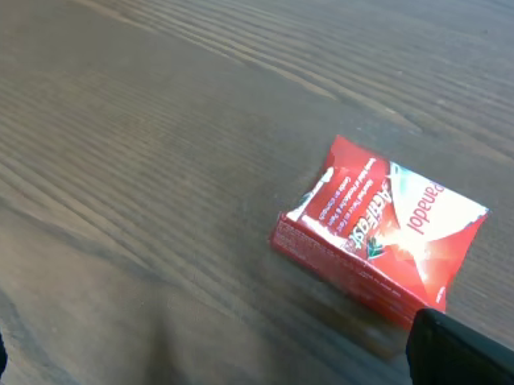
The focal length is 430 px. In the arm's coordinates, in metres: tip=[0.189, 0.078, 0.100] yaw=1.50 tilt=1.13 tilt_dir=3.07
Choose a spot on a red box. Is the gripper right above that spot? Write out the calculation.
Red box: pixel (378, 230)
Going straight down, the gripper lands: below the image
Error right in the image ≈ 0.089 m
Error up in the image ≈ 0.076 m
Image right, in the arm's axes = (cos(yaw), sin(yaw)) = (cos(1.50), sin(1.50)) = (0.071, 0.997)
Image up, in the arm's axes = (-sin(yaw), cos(yaw)) = (-0.997, 0.071)
Move = error right × image right + error up × image up = 0.089 × (0.071, 0.997) + 0.076 × (-0.997, 0.071) = (-0.069, 0.094) m
Goal = tip + move = (0.189, 0.078) + (-0.069, 0.094) = (0.120, 0.172) m
Distance to move = √((-0.069)² + 0.094²) = 0.117 m
Lined up (within 0.02 m)? 0.117 ≥ 0.02, so no
